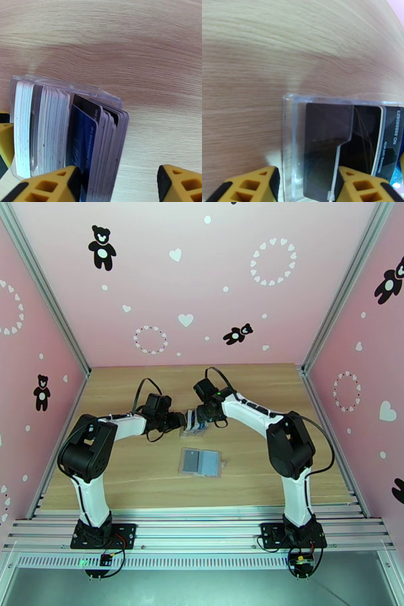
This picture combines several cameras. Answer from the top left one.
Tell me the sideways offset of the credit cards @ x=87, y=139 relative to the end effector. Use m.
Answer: left by 0.020 m
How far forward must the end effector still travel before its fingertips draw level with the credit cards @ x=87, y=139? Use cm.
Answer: 0.6 cm
